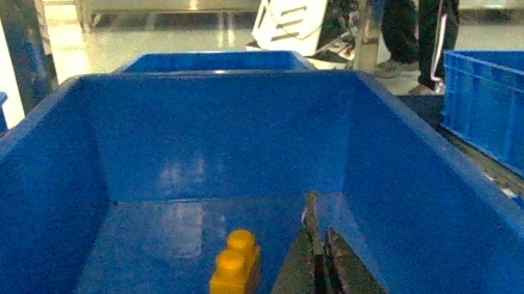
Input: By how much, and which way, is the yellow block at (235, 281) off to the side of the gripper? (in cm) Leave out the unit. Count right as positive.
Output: -4.4
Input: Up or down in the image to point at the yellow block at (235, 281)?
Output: down
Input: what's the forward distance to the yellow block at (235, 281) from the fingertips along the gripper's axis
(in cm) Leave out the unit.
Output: 22.5
